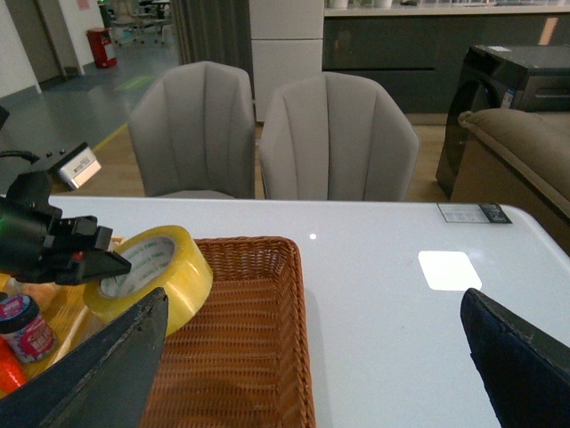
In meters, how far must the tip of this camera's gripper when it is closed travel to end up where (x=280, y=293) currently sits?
0.441

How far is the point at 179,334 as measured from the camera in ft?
1.580

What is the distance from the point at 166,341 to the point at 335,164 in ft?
2.559

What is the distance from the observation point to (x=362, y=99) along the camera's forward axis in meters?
1.023

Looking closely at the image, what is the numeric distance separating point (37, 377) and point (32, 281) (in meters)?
0.313

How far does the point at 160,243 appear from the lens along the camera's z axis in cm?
43.5

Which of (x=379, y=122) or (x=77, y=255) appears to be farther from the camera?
(x=379, y=122)

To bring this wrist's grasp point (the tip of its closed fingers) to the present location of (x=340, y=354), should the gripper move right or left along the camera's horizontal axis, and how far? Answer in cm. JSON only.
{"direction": "right", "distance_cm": 6.6}

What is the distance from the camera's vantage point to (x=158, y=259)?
439mm

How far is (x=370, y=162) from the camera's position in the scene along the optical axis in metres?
1.090

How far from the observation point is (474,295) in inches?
3.68

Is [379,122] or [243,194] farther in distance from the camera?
[243,194]

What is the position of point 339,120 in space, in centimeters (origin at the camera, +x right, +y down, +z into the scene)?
(16.1, -28.8, 104.8)

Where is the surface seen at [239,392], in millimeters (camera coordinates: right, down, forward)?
(-54, 205, 415)

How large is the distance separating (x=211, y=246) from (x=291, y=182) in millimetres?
578

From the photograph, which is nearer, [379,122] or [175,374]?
[175,374]

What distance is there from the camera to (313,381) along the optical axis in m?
0.433

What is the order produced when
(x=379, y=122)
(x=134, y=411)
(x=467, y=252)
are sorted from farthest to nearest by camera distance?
(x=379, y=122) > (x=467, y=252) > (x=134, y=411)

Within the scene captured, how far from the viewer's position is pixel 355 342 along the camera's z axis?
48.6 cm

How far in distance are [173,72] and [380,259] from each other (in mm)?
952

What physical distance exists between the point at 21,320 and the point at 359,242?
53.5 cm

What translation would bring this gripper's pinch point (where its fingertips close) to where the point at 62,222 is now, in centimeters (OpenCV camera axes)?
(-20.9, -1.9, 21.7)

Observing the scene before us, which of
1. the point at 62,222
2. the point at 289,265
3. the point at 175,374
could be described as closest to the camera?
the point at 62,222

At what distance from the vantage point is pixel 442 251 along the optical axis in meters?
0.672

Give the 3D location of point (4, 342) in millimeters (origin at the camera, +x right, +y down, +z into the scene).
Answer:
(-350, 155, 438)

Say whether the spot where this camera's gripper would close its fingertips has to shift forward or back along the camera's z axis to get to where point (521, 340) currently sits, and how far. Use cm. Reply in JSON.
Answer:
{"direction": "back", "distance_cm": 2.4}

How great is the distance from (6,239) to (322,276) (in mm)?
431
